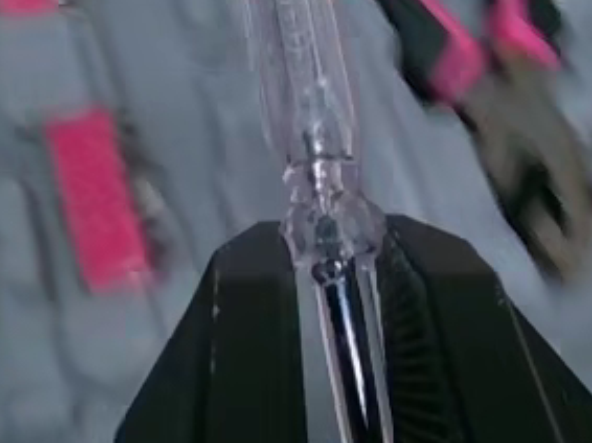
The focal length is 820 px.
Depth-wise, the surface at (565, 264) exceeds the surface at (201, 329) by 0.130 m.
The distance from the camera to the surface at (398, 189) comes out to 0.206 m.
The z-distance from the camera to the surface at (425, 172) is 0.209 m.
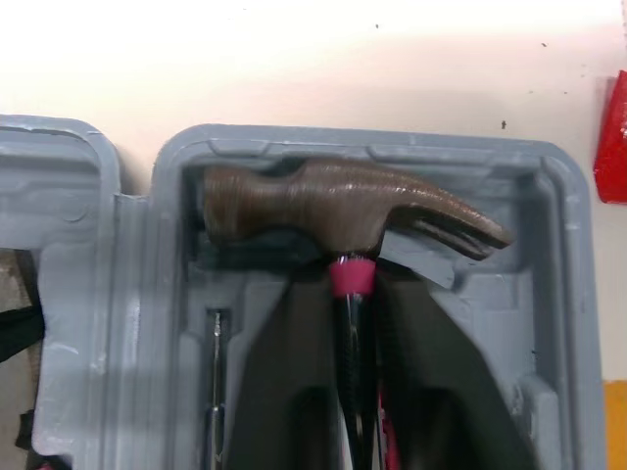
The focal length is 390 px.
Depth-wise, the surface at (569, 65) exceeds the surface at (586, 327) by 0.029 m.
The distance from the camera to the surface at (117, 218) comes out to 0.104 m.
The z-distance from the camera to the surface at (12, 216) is 0.106 m.
